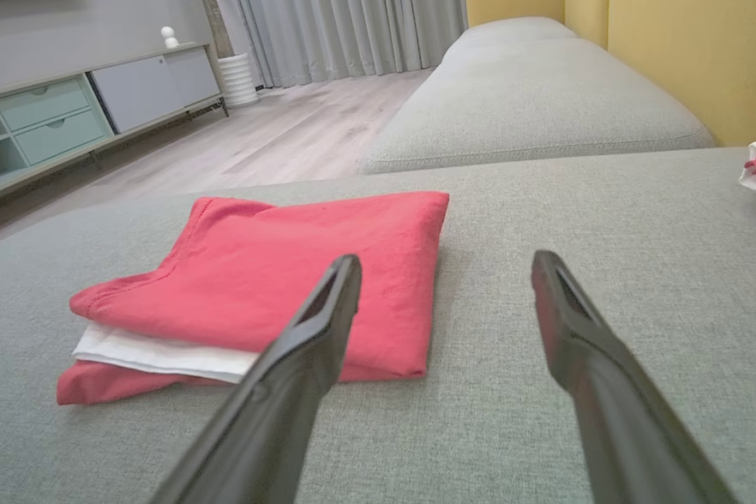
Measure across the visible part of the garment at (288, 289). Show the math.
Physical size: about 21.7 cm
Edges: (73, 295), (433, 285)
Size in the image = sqrt((433 - 73)^2 + (295 - 285)^2) = 360 px
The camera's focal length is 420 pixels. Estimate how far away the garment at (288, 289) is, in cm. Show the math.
Depth = focal length * physical size / size in the image = 420 * 21.7 / 360 = 25.3 cm
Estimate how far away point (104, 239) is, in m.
0.421
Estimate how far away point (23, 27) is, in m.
1.942
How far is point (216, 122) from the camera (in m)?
2.855
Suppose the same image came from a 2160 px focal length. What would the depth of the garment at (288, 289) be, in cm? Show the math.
Depth = focal length * physical size / size in the image = 2160 * 21.7 / 360 = 130.2 cm
